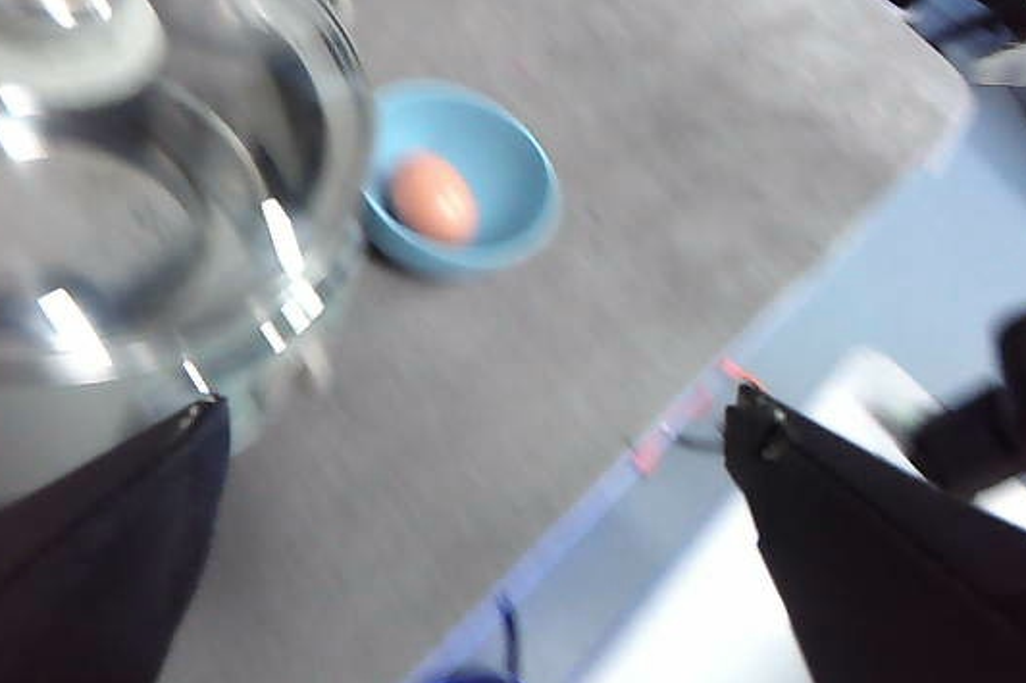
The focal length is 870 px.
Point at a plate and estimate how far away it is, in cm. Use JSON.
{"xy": [497, 176], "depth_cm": 51.5}
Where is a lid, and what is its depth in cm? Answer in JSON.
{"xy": [62, 145], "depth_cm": 41.1}
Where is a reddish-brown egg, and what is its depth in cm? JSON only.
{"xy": [434, 195], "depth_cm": 47.9}
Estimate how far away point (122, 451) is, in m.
0.109
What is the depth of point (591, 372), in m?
0.493
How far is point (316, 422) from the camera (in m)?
0.419
